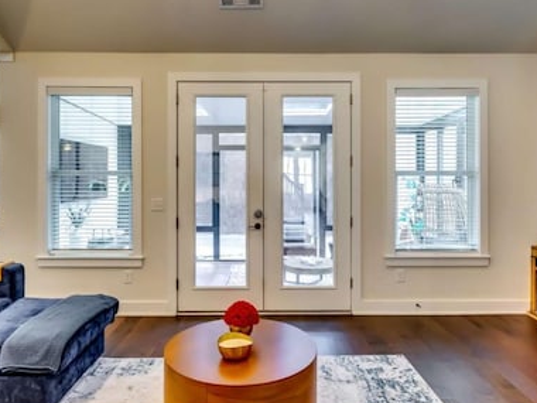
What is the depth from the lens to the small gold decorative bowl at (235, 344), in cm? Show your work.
Opposite edges: (217, 346), (252, 346)
Physical size across the view ≈ 18.3 cm
Size in the image = 252 - 217 = 35 px
Focal length ≈ 400 px
Depth = focal length * physical size / size in the image = 400 * 18.3 / 35 = 209.1 cm
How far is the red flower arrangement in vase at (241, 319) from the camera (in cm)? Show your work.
Opposite edges: (222, 317), (260, 317)
Physical size across the view ≈ 21.6 cm
Size in the image = 260 - 222 = 38 px
Depth = focal length * physical size / size in the image = 400 * 21.6 / 38 = 227.4 cm
